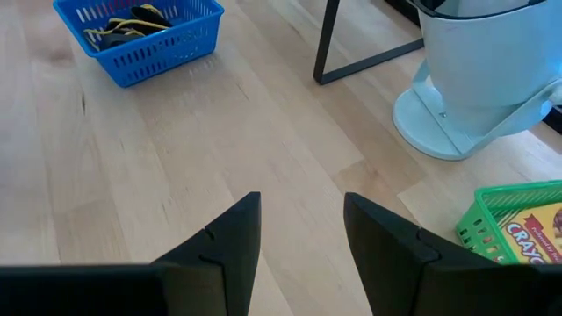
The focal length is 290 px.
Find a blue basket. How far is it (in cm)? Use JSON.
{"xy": [141, 58], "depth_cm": 30.6}
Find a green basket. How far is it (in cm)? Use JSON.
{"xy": [502, 201], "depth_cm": 23.4}
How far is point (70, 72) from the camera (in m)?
0.332
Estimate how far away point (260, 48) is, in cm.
38.5
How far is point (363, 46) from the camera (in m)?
0.406
